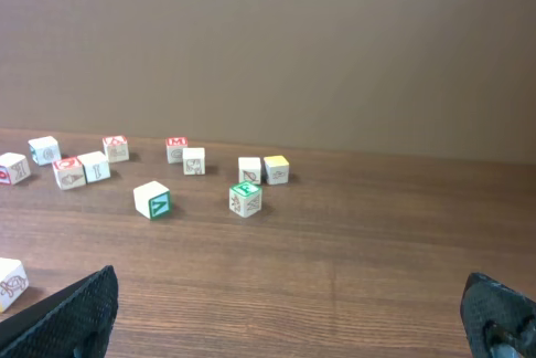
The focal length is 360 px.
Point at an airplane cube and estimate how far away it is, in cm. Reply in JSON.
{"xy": [10, 170], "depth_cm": 45.5}
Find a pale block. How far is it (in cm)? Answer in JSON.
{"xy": [96, 164], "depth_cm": 47.5}
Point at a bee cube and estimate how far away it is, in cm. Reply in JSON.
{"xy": [245, 192], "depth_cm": 43.3}
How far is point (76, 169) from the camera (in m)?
0.461
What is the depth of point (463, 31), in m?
0.550
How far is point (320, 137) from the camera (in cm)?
63.2
